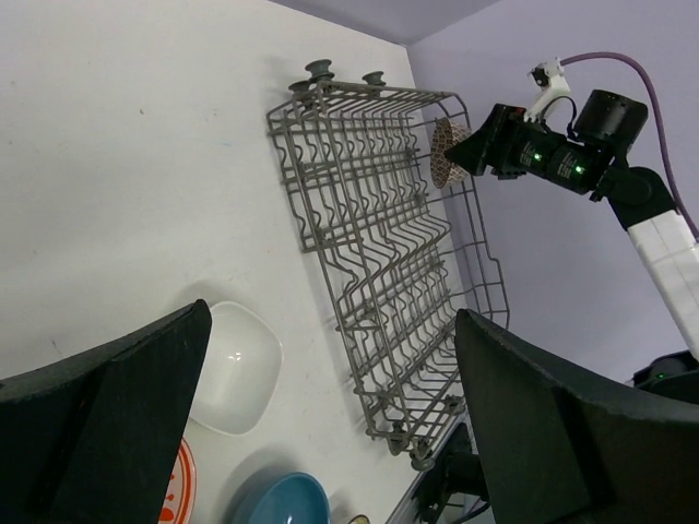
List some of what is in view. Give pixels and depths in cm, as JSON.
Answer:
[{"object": "white squarish bowl", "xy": [235, 366], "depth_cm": 40.6}, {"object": "deep blue bowl", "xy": [279, 502], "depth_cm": 42.4}]

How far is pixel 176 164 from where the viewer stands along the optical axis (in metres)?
0.39

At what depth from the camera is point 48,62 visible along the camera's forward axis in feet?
1.04

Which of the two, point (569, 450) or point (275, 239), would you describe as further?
point (275, 239)

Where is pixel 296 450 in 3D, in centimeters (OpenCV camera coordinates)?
(-5.6, 20.4, 46.7)

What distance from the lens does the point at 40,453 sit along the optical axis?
2.71 inches

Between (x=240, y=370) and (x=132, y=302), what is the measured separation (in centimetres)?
11.8

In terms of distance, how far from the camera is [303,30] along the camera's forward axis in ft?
1.88

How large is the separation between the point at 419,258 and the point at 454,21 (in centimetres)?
45.6

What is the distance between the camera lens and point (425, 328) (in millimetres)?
732

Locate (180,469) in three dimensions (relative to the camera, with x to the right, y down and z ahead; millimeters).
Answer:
(-121, 149, 307)

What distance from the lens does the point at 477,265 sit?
0.86 metres

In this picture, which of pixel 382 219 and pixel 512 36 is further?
pixel 512 36

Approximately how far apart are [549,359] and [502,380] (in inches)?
0.48

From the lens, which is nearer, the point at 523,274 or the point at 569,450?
the point at 569,450

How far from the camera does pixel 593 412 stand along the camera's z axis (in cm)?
6.5

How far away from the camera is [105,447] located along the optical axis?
8.7 centimetres

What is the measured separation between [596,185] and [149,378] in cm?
54.6
